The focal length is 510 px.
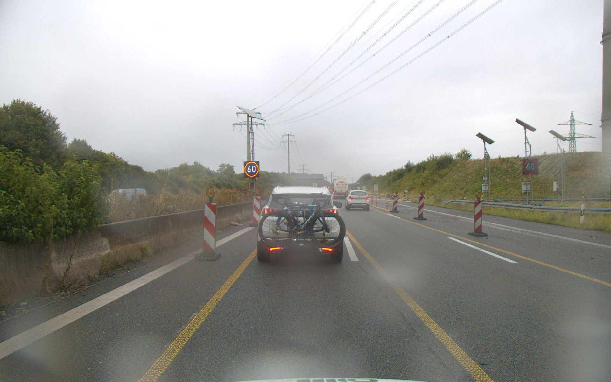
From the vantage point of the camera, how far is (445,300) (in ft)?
23.5

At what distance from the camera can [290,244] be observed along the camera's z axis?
9.55m

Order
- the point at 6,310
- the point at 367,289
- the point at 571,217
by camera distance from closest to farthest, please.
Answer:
the point at 6,310 → the point at 367,289 → the point at 571,217

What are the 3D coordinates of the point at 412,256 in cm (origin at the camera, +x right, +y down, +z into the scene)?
(237, 152, 1191)

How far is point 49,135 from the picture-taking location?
6468 centimetres

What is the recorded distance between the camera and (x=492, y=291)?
26.0 feet

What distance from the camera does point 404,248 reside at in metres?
13.6

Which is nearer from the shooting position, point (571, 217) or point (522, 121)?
point (571, 217)

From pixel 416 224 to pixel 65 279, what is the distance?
17877mm

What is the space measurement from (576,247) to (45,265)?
13.2 meters

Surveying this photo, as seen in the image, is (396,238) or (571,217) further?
(571,217)

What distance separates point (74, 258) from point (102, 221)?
1404 millimetres

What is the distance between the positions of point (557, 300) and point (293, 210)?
179 inches

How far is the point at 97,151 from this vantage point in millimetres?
77498

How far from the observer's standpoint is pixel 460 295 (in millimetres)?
7507

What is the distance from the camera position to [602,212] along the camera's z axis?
26.7 metres

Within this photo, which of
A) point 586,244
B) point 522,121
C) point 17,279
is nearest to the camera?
point 17,279

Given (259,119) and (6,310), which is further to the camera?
(259,119)

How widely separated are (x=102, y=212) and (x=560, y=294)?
7.51m

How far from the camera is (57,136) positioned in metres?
66.4

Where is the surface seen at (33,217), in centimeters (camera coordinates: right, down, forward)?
(-383, 40, 710)

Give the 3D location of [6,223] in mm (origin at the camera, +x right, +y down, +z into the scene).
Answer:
(-3869, 434, 6531)

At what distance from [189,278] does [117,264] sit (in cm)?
179
